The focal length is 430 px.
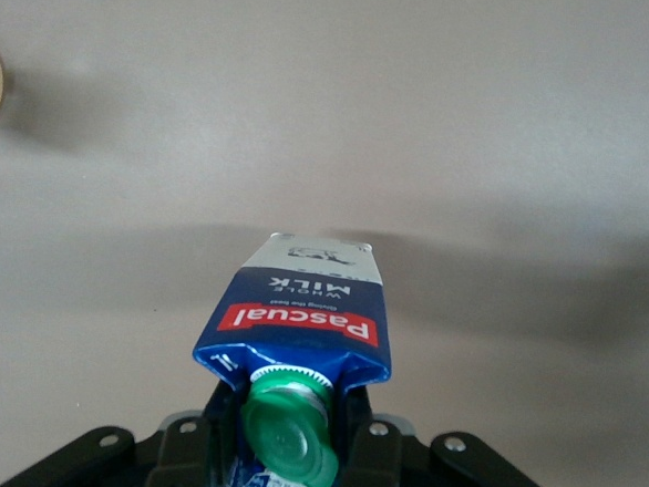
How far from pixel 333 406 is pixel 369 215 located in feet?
1.082

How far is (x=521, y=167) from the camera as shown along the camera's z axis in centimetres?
43.7

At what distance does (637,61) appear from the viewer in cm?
41.9

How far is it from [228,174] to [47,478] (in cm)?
37.9

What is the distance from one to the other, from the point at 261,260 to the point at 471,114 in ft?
1.062

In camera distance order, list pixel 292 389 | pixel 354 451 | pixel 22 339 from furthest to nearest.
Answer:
pixel 22 339
pixel 292 389
pixel 354 451

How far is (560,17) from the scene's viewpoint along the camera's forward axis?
41.4cm

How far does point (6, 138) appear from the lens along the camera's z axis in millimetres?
450

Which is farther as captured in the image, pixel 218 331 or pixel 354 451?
pixel 218 331

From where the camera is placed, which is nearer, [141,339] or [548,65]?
[548,65]

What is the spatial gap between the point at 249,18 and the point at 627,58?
14.60 inches

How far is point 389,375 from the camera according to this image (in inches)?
5.12

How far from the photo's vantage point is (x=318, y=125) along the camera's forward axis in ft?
1.435

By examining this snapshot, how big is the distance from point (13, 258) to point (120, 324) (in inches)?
5.44

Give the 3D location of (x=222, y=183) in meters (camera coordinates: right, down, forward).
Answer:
(-0.108, -0.063, 0.450)

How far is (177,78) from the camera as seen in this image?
0.434m

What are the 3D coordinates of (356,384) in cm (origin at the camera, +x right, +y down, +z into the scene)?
(1.0, 4.3, 13.0)

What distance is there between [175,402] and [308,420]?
42.8 centimetres

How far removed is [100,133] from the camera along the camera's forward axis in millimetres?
446

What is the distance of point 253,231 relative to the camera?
1.499ft

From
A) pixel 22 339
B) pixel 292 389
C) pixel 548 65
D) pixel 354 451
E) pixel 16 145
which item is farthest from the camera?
pixel 22 339

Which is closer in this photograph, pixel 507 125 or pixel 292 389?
pixel 292 389

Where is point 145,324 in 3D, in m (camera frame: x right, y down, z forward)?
(-0.201, 0.092, 0.478)
